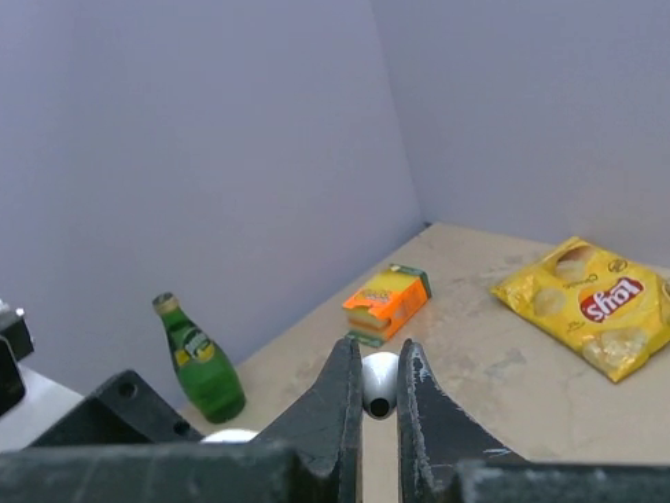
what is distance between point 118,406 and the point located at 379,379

Around 0.173 metres

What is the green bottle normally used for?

Holding a drink

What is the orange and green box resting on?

The orange and green box is on the beige tabletop.

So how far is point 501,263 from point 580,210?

Around 0.140 metres

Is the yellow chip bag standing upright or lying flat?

Flat

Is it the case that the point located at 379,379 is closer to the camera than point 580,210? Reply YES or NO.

YES

